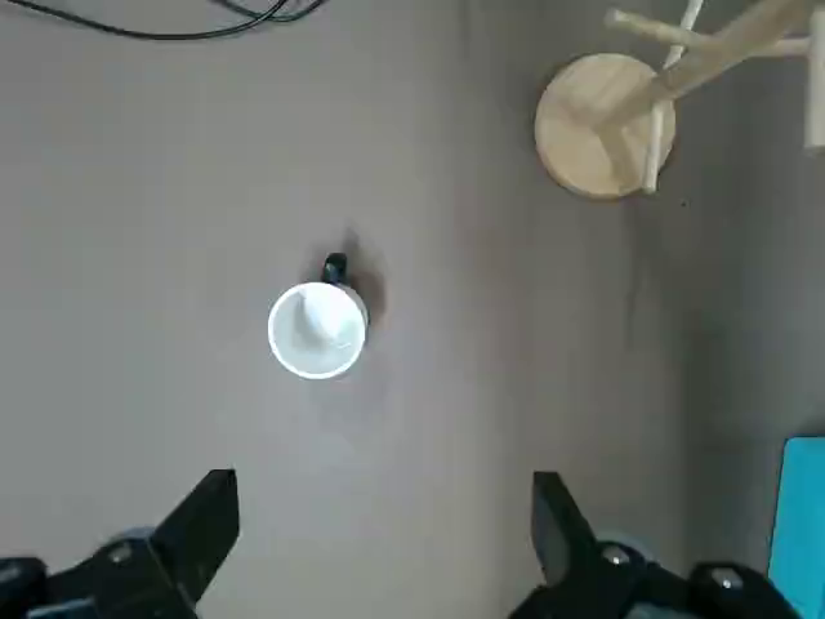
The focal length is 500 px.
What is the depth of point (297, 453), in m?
0.60
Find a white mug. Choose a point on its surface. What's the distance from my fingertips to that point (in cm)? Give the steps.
Where the fingertips would meet: pixel (388, 479), depth ≈ 15.6 cm
White mug: pixel (319, 319), depth ≈ 57.4 cm
Ahead = object depth - fingertip depth = 57.4 - 15.6 = 41.8 cm
Right of the fingertips ≈ -10.1 cm
Down from the fingertips ≈ -4.8 cm
Distance = √(ahead² + right² + down²) = √(41.8² + (-10.1)² + (-4.8)²) = 43.3 cm
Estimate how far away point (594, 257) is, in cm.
56.6
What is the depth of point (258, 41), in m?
0.54
